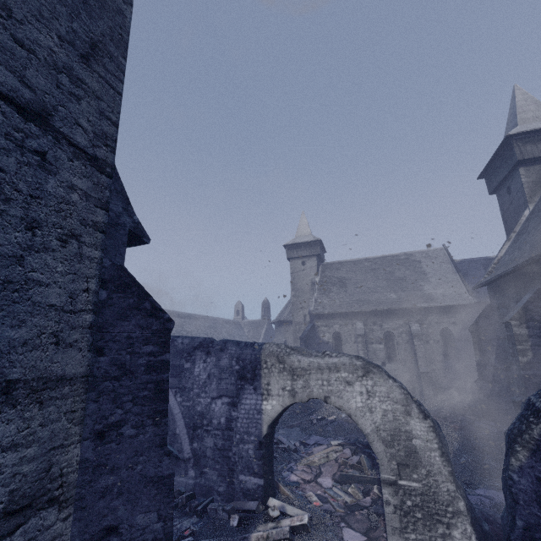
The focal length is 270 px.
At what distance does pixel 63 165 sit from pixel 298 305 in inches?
1072

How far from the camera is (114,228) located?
613 centimetres

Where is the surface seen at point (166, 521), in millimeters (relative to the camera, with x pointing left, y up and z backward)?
(2053, -4946, -5320)

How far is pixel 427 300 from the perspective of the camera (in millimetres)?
22938

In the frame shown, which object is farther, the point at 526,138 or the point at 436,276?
the point at 436,276

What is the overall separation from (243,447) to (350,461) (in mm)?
4201

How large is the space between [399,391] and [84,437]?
6.46 metres

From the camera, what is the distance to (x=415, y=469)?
5648 millimetres

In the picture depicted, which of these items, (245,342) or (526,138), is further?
(526,138)

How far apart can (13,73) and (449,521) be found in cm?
926

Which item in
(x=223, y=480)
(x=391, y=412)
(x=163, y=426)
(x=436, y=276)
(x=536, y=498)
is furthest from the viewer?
(x=436, y=276)

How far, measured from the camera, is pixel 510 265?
11930 millimetres

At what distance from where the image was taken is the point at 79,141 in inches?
117

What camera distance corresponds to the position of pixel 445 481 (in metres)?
5.42

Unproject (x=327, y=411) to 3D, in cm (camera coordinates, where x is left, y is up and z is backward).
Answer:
(-341, -841, -1616)

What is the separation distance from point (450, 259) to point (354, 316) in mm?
10806

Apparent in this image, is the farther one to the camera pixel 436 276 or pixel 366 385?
pixel 436 276

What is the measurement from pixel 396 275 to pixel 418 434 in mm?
22510

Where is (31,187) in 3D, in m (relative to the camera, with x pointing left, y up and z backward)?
(2.19, 0.77, -2.49)

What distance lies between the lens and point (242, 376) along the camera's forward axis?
7828 millimetres

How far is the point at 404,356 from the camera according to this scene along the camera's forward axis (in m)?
22.4

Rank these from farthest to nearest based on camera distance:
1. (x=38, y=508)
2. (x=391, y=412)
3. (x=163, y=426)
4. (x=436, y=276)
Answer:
1. (x=436, y=276)
2. (x=391, y=412)
3. (x=163, y=426)
4. (x=38, y=508)

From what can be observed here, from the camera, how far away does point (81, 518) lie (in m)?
4.71
